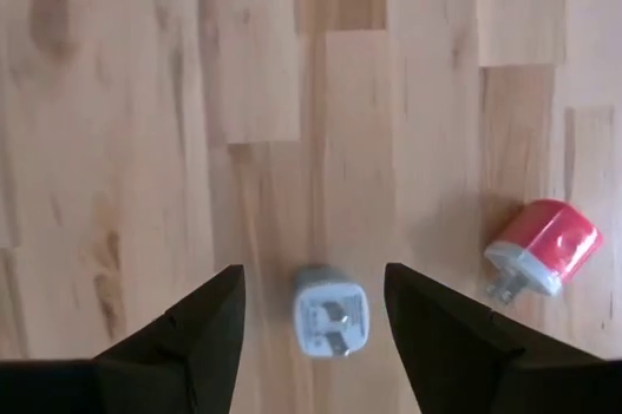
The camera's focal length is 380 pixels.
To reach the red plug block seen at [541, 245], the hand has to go right.
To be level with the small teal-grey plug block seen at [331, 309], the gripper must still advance three centimetres.
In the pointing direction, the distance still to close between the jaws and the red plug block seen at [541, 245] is five centimetres.
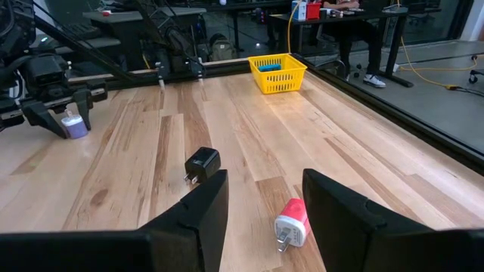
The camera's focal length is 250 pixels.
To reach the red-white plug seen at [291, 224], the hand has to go right.
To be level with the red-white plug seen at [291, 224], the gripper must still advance eight centimetres.
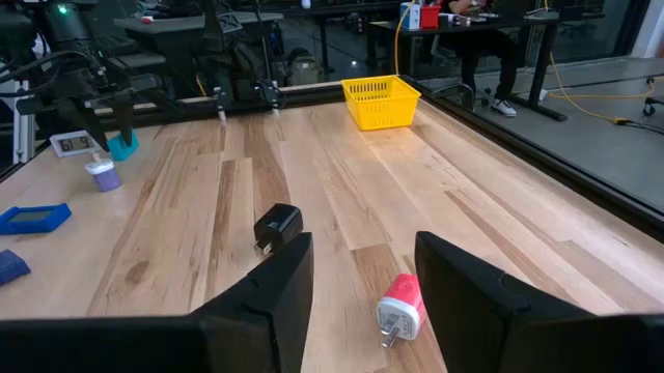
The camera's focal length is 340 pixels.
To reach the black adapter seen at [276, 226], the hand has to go left.
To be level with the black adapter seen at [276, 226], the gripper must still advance eighteen centimetres.
